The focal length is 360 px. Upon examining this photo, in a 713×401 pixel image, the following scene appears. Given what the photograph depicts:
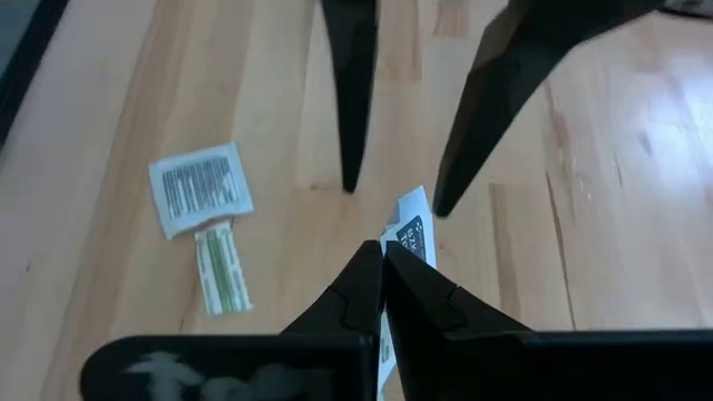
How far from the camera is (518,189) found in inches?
9.75

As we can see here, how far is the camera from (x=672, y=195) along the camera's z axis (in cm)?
25.5

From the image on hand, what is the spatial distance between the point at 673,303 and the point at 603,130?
0.127m

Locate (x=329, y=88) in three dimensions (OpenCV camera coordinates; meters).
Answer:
(-0.019, -0.081, 0.266)

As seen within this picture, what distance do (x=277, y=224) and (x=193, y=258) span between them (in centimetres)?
5.3

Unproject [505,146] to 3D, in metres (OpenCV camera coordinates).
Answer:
(0.107, -0.038, 0.259)

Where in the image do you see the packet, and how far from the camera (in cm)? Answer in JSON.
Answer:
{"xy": [412, 214], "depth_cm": 12.8}

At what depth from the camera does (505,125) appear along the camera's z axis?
0.106 metres

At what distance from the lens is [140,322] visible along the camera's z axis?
0.647 ft

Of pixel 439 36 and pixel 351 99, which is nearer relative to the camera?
pixel 351 99

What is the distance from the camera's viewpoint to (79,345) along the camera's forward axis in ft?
0.625

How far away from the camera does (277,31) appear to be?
0.926 feet

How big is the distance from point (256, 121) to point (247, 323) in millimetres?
132

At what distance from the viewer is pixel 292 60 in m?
0.273

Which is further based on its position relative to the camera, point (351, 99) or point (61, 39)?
point (61, 39)

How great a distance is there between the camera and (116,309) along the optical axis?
0.199 metres

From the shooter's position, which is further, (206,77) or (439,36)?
(439,36)

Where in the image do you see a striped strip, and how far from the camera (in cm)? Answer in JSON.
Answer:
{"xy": [223, 267], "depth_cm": 21.1}

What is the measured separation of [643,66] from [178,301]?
39.1cm
